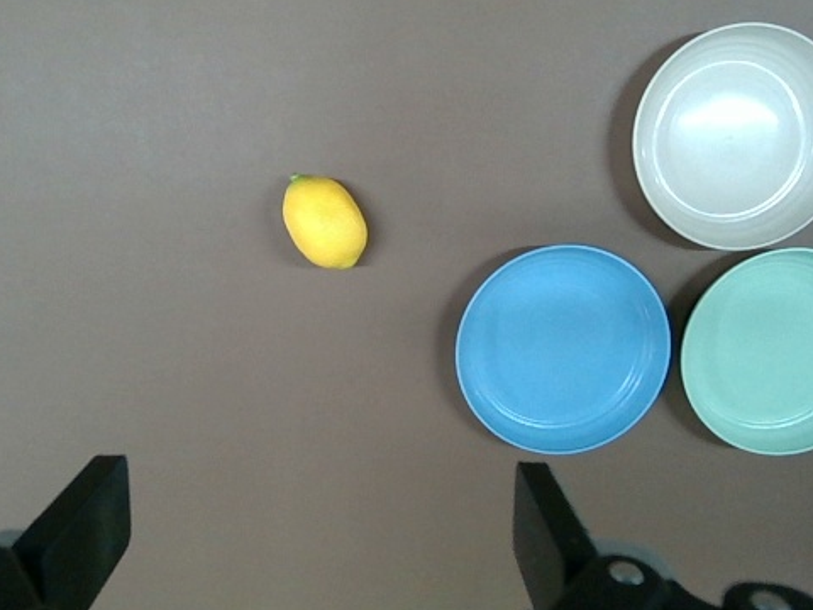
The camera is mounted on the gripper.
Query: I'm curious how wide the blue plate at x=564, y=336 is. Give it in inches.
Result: 7.8 inches.
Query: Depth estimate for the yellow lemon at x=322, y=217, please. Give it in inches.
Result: 21.5 inches.
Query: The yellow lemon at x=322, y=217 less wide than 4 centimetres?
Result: Nope.
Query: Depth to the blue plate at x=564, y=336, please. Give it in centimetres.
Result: 61.9 centimetres.
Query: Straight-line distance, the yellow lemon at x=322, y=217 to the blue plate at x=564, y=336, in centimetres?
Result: 26.0 centimetres.
